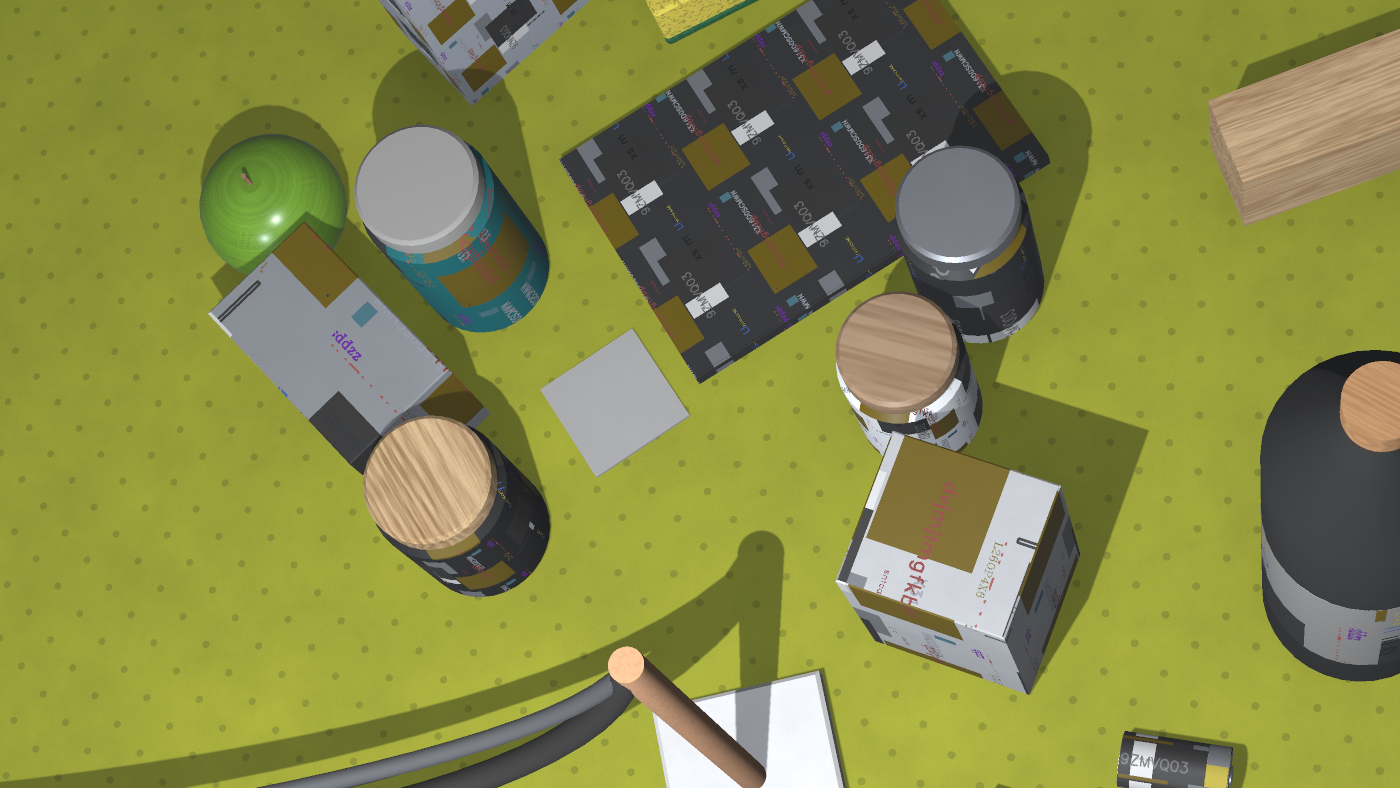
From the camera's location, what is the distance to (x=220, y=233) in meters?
1.398

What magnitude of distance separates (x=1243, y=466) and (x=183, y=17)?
620mm

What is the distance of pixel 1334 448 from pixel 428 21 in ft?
1.765

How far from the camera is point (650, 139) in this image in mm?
1419

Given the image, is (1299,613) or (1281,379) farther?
(1281,379)

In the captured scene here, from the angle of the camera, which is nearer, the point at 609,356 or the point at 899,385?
the point at 899,385

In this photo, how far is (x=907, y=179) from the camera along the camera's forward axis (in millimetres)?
1267

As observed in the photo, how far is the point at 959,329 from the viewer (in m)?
1.342

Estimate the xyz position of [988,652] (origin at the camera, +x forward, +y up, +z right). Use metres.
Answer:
(1.235, -0.116, 0.129)

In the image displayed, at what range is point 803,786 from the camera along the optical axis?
4.273 feet

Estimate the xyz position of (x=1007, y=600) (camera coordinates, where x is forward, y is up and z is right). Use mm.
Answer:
(1191, -89, 132)

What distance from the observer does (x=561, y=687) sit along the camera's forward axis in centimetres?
135.5

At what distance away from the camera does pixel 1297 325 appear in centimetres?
133.5

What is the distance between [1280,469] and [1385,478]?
0.051 metres

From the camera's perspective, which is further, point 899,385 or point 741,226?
point 741,226

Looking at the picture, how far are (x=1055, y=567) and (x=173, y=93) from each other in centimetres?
55.8

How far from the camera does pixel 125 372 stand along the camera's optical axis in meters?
1.451
